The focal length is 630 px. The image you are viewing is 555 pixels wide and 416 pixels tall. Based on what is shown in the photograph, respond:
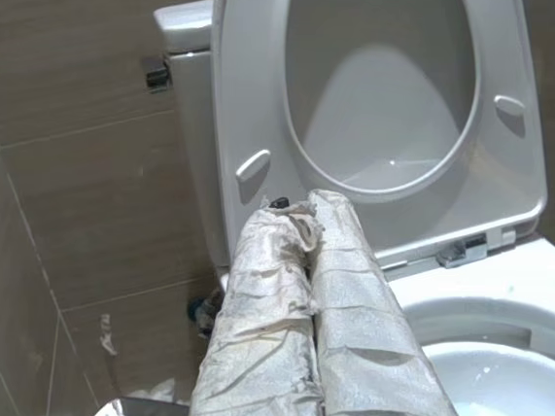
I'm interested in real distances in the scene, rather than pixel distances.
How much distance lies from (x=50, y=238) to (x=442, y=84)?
65.6 cm

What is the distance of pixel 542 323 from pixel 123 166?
640 millimetres

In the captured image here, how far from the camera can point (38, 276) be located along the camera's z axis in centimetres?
100.3

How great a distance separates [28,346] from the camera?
848 mm

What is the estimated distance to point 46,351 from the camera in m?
0.939

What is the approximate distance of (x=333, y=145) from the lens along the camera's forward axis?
72.5 cm

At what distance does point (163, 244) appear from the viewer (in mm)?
1080

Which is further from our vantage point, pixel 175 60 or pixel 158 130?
pixel 158 130

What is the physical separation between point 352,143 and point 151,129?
1.248 ft

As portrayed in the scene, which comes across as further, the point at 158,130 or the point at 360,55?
the point at 158,130

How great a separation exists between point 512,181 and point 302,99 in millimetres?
274

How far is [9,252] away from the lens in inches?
34.18

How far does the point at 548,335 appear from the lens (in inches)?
27.80

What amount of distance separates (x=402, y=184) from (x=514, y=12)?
0.217 m

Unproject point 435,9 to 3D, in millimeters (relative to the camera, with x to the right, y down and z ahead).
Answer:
(167, -212, 705)

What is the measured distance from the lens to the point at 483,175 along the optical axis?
0.758 m

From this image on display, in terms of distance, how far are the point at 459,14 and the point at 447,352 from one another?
380mm

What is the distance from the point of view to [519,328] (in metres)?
0.727

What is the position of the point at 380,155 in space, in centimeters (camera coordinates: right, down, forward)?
(11.6, -6.0, 74.1)

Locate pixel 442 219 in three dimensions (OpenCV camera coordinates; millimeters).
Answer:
(193, 14, 762)
